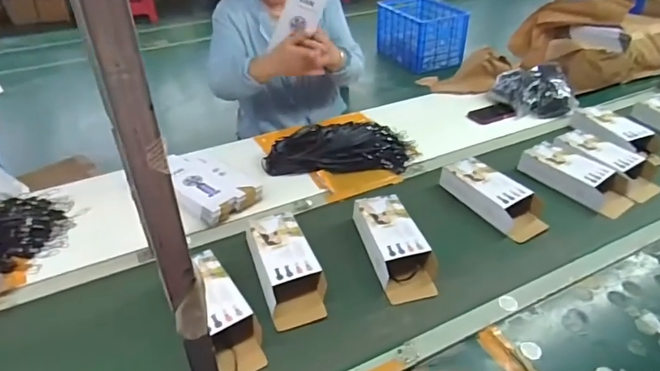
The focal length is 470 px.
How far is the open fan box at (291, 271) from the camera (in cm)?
91.3
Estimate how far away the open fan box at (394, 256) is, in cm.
96.2
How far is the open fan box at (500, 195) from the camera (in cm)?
108.7
